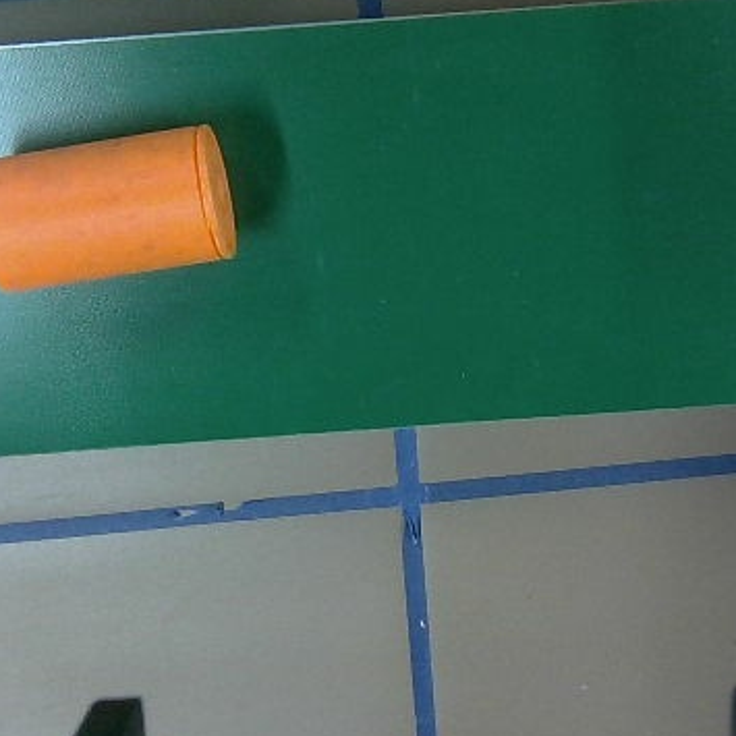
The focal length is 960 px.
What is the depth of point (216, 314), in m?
0.358
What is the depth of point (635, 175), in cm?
34.7
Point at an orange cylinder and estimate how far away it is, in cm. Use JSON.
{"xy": [137, 202], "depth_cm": 31.7}
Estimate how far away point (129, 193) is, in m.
0.317
